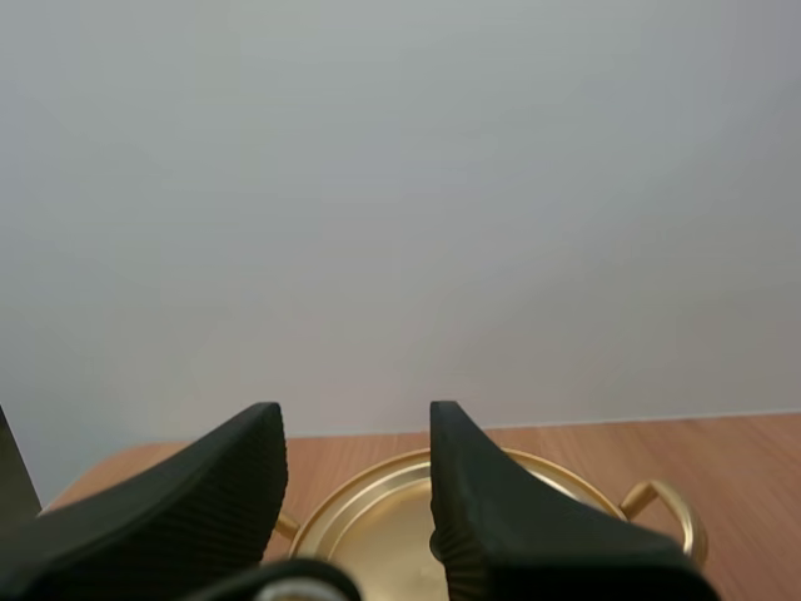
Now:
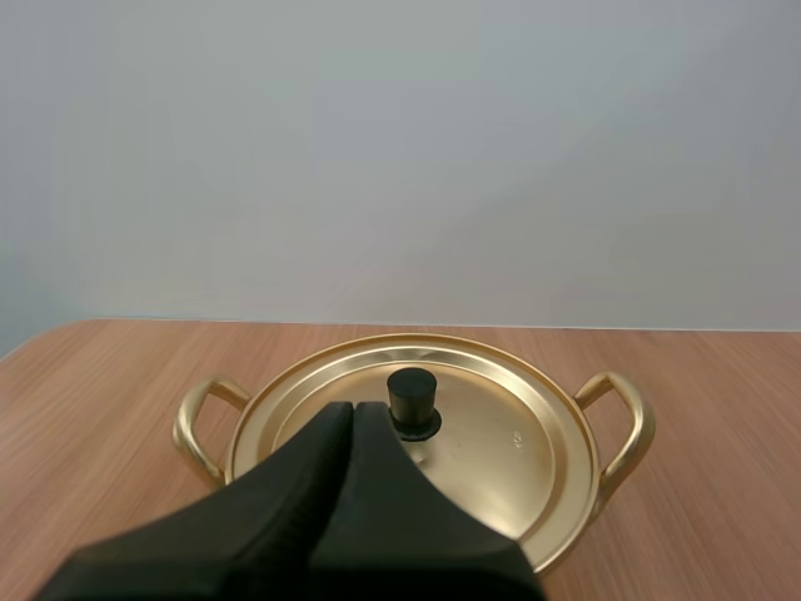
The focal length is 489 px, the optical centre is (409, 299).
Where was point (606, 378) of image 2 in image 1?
[650, 486]
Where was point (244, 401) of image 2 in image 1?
[294, 529]
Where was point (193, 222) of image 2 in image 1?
[238, 347]
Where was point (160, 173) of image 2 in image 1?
[209, 305]
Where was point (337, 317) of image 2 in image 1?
[377, 427]
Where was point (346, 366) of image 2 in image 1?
[388, 485]
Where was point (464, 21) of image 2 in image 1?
[474, 152]
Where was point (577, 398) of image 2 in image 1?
[624, 508]
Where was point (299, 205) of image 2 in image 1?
[335, 324]
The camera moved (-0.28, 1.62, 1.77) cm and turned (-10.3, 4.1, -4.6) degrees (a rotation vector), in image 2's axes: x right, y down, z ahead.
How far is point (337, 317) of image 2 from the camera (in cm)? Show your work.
Same point in image 1: (377, 427)
Lens distortion: small
Without the rotation = (377, 427) rotated by (10.3, -4.1, 4.6) degrees = (337, 333)
Parallax in y = 333 − 317 = 16 px
Pixels from centre = 333 − 299 = 34 px
Depth = (focal length × move down − pixels from centre × move ahead) / parallax = (489 × 1.62 − 34 × 1.77) / 16 = (792.18 − 60.18) / 16 = 732 / 16 = 45.8 cm
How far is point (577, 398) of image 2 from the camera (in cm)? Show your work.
Same point in image 1: (624, 508)
Lens distortion: small
Without the rotation = (624, 508) rotated by (10.3, -4.1, 4.6) degrees = (560, 420)
Parallax in y = 420 − 398 = 22 px
Pixels from centre = 420 − 299 = 121 px
Depth = (focal length × move down − pixels from centre × move ahead) / parallax = (489 × 1.62 − 121 × 1.77) / 22 = (792.18 − 214.17) / 22 = 578.01 / 22 = 26.3 cm
